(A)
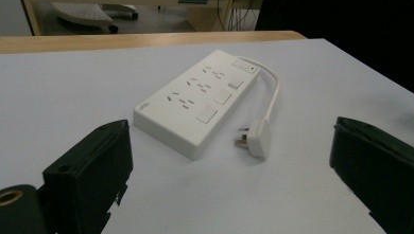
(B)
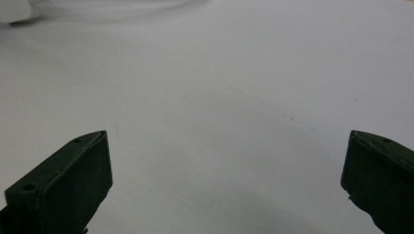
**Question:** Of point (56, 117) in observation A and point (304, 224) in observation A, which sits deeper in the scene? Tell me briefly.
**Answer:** I'd go with point (56, 117) in observation A.

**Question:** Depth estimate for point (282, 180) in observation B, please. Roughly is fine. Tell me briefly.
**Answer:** The depth is 14 cm.

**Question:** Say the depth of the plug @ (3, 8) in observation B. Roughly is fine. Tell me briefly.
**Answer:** 23 cm from the camera.

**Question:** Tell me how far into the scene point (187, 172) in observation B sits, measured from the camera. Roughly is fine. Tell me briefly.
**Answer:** The camera is 14 cm from point (187, 172) in observation B.

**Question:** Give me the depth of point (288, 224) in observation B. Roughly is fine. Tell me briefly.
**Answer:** Somewhere near 13 cm.

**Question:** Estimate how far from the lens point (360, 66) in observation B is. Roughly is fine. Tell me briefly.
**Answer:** The camera is 21 cm from point (360, 66) in observation B.

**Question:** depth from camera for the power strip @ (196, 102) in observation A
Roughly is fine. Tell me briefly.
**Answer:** The power strip @ (196, 102) in observation A sits about 28 cm away.

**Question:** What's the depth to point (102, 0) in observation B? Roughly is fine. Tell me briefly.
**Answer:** I'd say 28 cm.

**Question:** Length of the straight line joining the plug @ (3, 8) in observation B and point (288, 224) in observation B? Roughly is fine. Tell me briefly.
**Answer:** That's roughly 30 cm.

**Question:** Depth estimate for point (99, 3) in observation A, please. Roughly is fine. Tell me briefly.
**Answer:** I'd say 128 cm.

